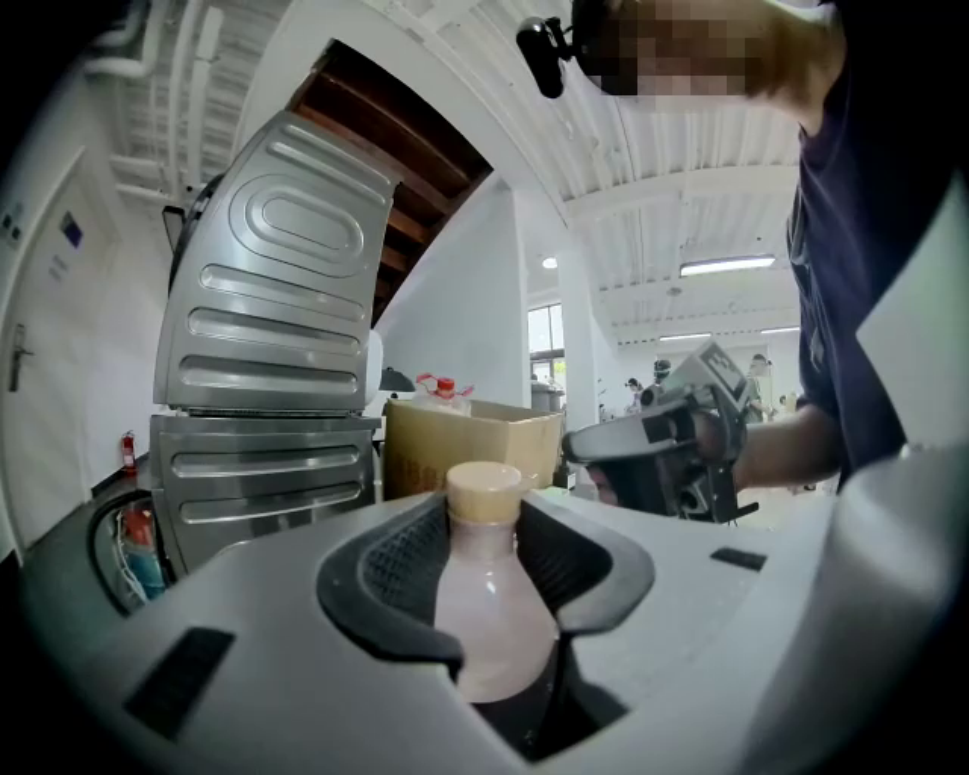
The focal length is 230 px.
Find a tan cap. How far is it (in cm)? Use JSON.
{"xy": [485, 489], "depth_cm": 9.6}
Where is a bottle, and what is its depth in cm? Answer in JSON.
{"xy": [488, 592], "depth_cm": 9.3}
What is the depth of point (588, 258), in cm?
242.1
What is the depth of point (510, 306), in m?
1.252
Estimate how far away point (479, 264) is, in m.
1.410
